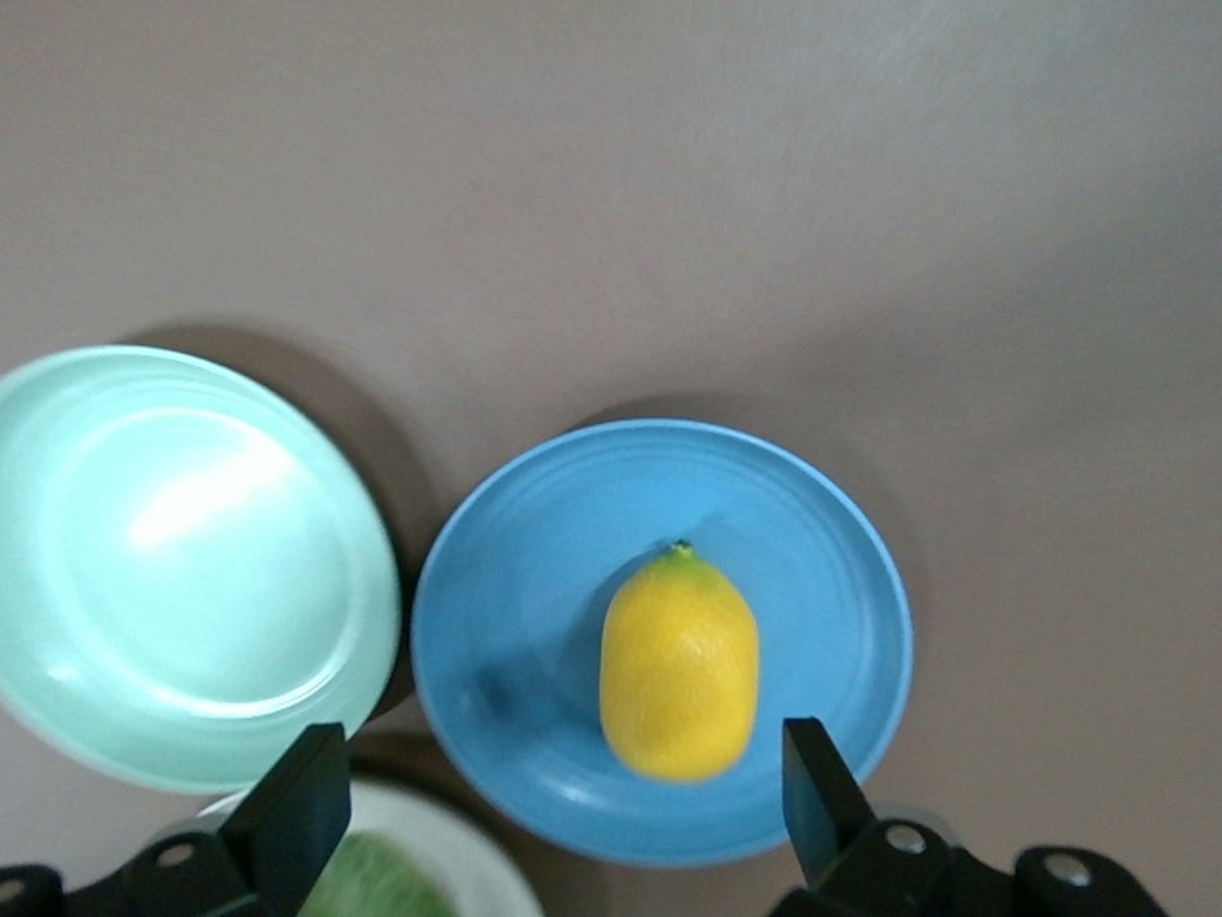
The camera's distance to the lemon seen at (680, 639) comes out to 264 mm.
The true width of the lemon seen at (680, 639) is 58 mm.
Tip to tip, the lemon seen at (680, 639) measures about 90 mm.
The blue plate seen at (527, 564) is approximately 203 mm in width.
